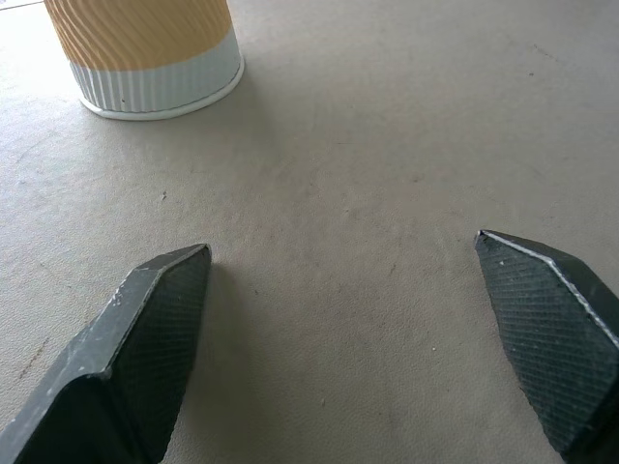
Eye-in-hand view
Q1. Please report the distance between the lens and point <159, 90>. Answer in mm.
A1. It's 140 millimeters away.

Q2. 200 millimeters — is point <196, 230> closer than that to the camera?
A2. Yes

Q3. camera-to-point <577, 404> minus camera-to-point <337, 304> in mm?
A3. -36 millimeters.

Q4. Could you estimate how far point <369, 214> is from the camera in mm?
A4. Roughly 118 millimeters.

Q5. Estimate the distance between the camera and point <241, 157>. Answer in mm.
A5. 134 millimeters from the camera.

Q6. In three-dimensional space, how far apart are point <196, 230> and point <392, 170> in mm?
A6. It comes to 67 millimeters.

